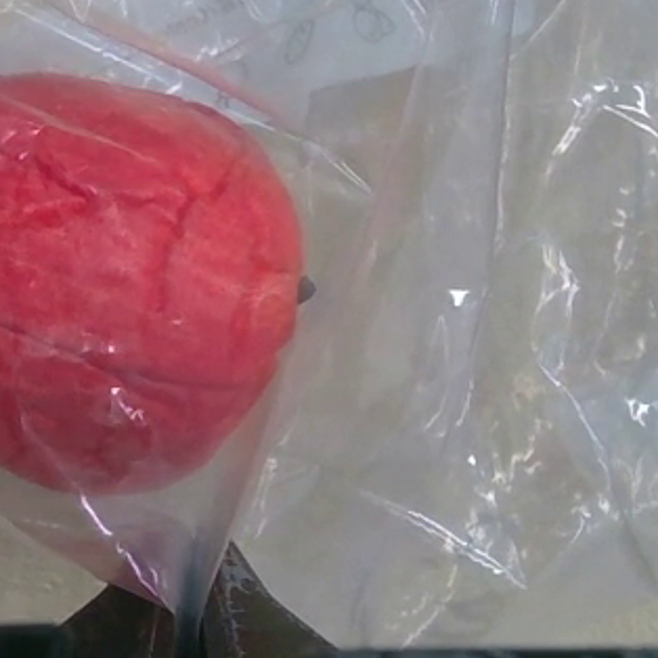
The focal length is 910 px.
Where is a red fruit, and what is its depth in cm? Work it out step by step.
Location: (86, 227)
Edges: (40, 482), (119, 87)
Size in pixels = sqrt((119 - 40)^2 + (482 - 87)^2) = 403 px
Real size ≈ 5.7 cm
Depth = focal length * real size / size in pixels = 910 * 5.7 / 403 = 12.9 cm
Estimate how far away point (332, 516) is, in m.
0.191
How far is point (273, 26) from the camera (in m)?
0.185
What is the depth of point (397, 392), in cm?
19.3
